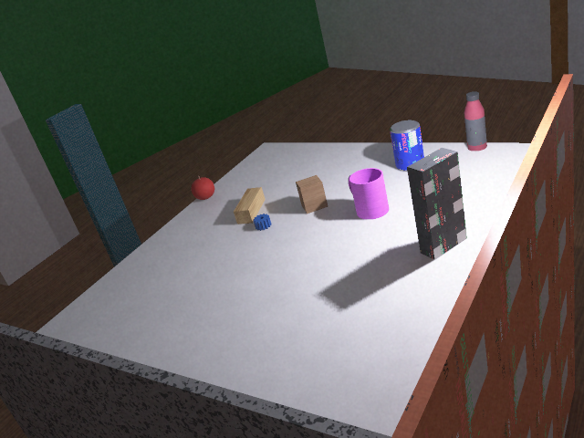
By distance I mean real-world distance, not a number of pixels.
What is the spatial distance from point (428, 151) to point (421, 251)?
47.6cm

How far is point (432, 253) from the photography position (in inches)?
44.41

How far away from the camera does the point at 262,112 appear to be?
485.8cm

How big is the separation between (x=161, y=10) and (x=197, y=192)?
3.238m

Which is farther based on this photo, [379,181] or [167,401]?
[379,181]

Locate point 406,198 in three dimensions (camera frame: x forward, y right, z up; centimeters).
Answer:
(136.2, 26.7, 4.8)

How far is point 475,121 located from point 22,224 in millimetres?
2741

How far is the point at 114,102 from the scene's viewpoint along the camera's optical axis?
431.0 cm

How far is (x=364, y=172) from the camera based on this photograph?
1339mm

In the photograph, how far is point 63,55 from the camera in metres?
4.002

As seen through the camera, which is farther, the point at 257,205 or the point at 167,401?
the point at 257,205

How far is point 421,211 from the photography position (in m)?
1.095

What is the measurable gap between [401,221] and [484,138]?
1.229 feet

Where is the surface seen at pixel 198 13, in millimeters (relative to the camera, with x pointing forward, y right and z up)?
(4567, -730, 1607)

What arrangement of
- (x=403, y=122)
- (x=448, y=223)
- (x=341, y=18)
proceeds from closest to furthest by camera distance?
(x=448, y=223)
(x=403, y=122)
(x=341, y=18)

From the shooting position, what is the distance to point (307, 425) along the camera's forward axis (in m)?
0.672

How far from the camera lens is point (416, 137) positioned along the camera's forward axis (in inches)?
56.51

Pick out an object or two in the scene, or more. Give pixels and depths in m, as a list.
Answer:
- gear (262, 222): 1.383 m
- mug (369, 193): 1.286 m
